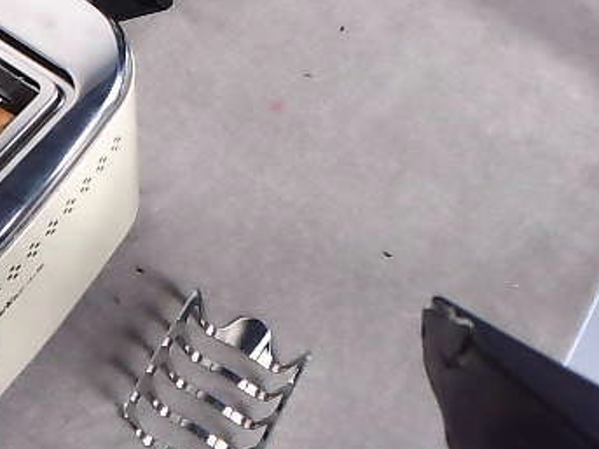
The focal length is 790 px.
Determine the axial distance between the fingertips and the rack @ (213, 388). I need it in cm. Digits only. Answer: 29.3
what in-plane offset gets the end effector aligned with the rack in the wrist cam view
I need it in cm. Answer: right by 0.2, down by 22.6
